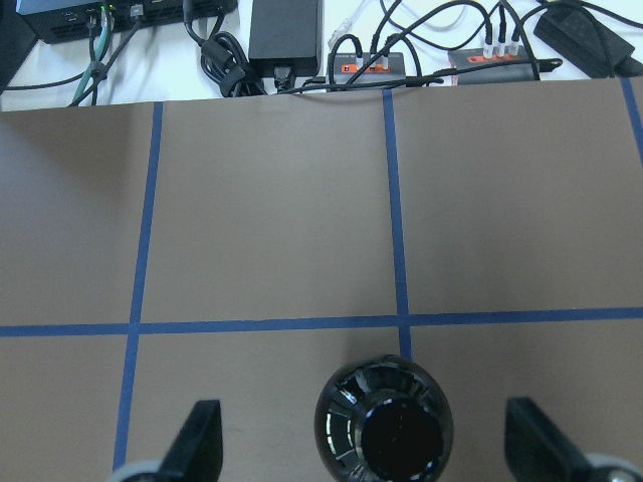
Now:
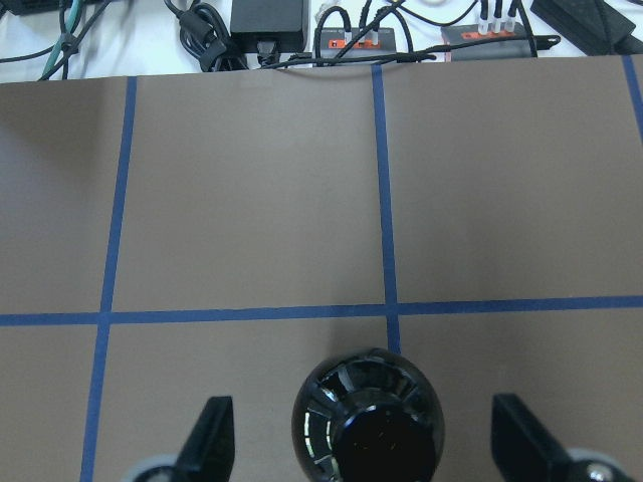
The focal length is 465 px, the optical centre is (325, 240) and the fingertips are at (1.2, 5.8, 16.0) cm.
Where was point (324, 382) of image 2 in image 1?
[343, 385]
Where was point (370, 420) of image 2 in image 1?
[388, 412]
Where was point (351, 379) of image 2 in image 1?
[367, 382]
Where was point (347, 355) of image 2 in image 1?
[363, 362]
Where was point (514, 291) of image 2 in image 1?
[521, 303]
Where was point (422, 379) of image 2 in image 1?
[433, 383]
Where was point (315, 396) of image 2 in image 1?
[335, 398]
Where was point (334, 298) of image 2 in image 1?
[349, 310]
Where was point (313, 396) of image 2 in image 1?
[334, 398]
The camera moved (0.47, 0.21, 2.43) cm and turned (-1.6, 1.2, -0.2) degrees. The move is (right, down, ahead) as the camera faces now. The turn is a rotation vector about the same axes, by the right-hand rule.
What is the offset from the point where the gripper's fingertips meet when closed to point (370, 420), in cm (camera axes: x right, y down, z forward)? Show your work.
Match in image 1: (388, 412)
Lens distortion: small
Corrected for the turn = (388, 412) rotated by (1.6, -1.2, 0.2) degrees = (377, 397)
Shift in y = 397 - 420 = -23 px
Pixels from centre = 397 - 240 = 157 px
Depth = (focal length * move down - pixels from centre * move ahead) / shift = (465 * 0.21 - 157 * 2.43) / (-23) = (97.65 - 381.51) / (-23) = -283.86 / (-23) = 12.3 cm
Right of the camera = (x - centre x) * depth / focal length = (370 - 325) * 12.3 / 465 = 1.2 cm
Down from the camera = (y - centre y) * depth / focal length = (420 - 240) * 12.3 / 465 = 4.8 cm
Offset = (right, down, depth) - fingertips = (1.2, 4.8, 12.3) - (1.2, 5.8, 16.0) = (0.0, -1.0, -3.7) cm
Between the fingers? maybe
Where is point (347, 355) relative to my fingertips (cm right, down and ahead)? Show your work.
Match in image 1: (363, 362)
Lens distortion: small
Corrected for the turn = (363, 362) rotated by (1.6, -1.2, 0.2) degrees = (353, 348)
Shift in y = 348 - 355 = -7 px, too small to triangulate
Depth ~ 21.8 cm
Right of the camera = (x - centre x) * depth / focal length = (347 - 325) * 21.8 / 465 = 1.0 cm
Down from the camera = (y - centre y) * depth / focal length = (355 - 240) * 21.8 / 465 = 5.4 cm
Offset = (right, down, depth) - fingertips = (1.0, 5.4, 21.8) - (1.2, 5.8, 16.0) = (-0.2, -0.4, 5.8) cm
Between the fingers? no
